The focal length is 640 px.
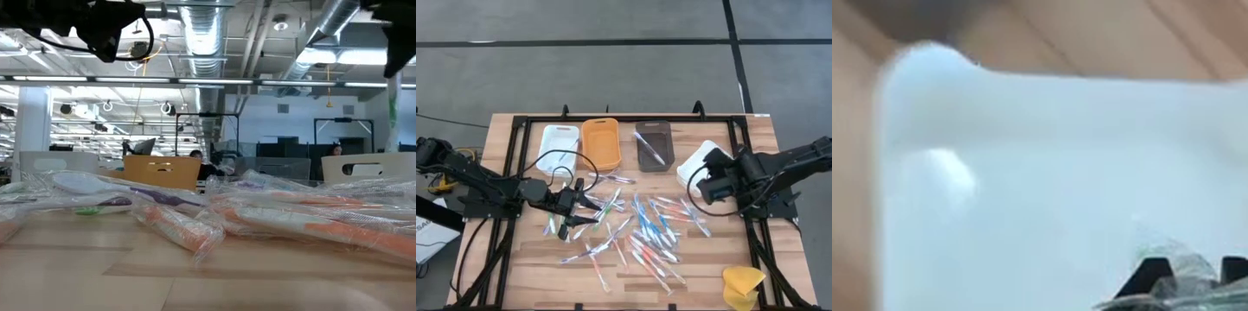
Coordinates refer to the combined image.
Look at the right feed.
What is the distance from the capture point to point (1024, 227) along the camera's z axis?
1.032ft

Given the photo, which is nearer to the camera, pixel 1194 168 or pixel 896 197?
pixel 896 197

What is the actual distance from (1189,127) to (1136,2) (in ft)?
0.257

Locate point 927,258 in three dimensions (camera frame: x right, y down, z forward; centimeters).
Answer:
(-5.0, 4.8, 30.4)

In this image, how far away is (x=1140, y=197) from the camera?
32.7cm

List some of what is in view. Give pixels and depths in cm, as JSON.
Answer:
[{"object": "open white rectangular plastic tray", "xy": [1095, 244], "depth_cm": 31.8}]

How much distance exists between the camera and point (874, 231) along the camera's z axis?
303mm

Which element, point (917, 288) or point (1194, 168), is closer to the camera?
point (917, 288)

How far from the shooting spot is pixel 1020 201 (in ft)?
1.041

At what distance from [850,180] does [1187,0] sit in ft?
0.689

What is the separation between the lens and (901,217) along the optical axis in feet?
1.003

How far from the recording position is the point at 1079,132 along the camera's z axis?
1.087 ft

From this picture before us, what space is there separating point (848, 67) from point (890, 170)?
0.174 feet

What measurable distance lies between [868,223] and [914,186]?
26 mm

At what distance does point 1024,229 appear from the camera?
1.032 ft

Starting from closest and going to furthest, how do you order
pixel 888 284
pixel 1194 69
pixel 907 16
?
1. pixel 888 284
2. pixel 907 16
3. pixel 1194 69

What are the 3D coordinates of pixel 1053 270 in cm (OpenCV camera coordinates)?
(0.7, 5.6, 31.2)

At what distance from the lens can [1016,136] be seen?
0.326 m
